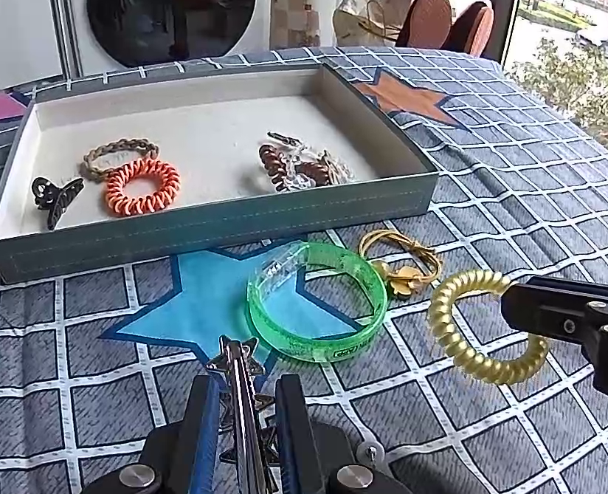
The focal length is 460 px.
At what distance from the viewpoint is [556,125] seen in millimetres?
493

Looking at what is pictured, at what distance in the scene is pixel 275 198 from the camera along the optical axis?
0.26 m

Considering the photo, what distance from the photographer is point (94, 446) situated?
0.17 m

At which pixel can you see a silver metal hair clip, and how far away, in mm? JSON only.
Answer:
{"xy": [247, 432], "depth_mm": 108}

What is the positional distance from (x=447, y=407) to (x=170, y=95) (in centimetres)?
35.4

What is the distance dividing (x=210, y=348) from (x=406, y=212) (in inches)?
6.55

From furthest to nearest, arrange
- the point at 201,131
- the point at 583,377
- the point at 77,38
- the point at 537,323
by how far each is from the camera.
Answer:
the point at 77,38
the point at 201,131
the point at 583,377
the point at 537,323

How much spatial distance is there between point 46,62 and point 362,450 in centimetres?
135.5

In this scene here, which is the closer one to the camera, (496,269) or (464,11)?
(496,269)

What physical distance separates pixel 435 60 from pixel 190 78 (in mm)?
370

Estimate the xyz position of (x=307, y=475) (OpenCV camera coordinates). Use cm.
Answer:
(0.1, 4.1, 7.5)

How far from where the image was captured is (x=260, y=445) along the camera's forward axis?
10.6 cm

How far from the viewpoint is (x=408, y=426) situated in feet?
0.66

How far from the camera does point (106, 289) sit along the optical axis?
0.791ft

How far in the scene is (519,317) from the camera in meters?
0.17

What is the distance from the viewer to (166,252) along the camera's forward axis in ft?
0.86

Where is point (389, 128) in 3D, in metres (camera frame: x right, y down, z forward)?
(0.070, -0.094, 0.354)

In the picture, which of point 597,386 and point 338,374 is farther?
point 338,374
